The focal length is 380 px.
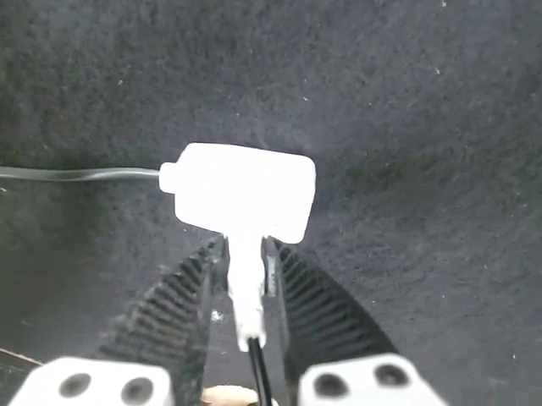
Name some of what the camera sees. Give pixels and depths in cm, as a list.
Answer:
- white two-prong plug (246, 293): 12.1 cm
- white outlet socket (240, 193): 13.6 cm

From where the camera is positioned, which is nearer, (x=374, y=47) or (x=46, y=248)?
(x=374, y=47)

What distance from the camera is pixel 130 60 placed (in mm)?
128

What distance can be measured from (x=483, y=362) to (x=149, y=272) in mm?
179

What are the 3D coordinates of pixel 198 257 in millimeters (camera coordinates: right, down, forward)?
(-21, 19, 118)

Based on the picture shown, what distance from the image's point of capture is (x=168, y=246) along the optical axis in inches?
6.85

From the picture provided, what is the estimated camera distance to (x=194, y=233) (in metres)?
0.168

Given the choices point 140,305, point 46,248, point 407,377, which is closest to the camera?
point 407,377

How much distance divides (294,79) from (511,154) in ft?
0.267

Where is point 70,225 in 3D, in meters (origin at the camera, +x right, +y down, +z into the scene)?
(-0.087, 0.013, 0.172)

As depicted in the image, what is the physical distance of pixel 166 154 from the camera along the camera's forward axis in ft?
0.485

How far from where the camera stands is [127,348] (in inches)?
3.27

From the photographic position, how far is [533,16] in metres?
0.111

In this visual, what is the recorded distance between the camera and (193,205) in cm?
14.1

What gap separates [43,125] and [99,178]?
0.090ft

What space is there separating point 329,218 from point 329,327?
72 millimetres

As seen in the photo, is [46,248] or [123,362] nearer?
[123,362]

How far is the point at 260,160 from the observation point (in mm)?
137
